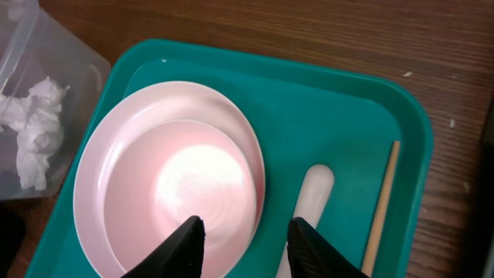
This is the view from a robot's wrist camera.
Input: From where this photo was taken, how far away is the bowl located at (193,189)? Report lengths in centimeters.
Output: 22.2 centimeters
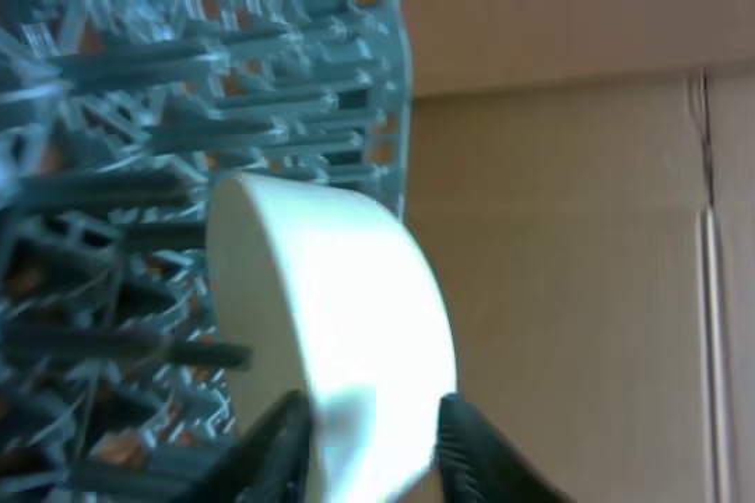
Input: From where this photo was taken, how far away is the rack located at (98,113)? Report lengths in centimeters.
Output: 20.3 centimeters
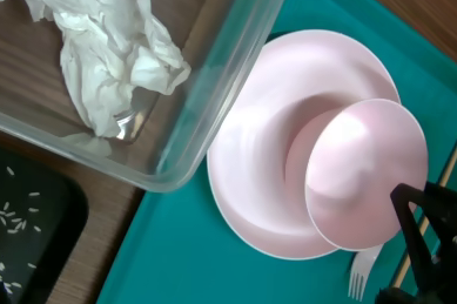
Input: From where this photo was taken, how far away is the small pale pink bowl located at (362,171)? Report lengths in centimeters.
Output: 34.6 centimeters
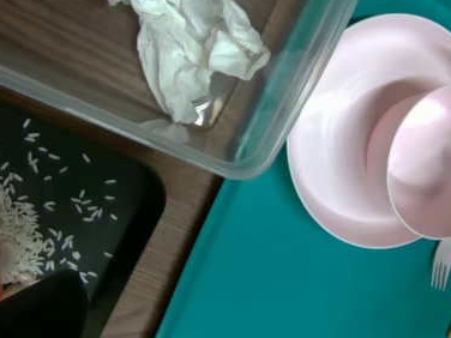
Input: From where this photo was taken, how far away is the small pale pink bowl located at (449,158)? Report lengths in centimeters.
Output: 34.5 centimeters
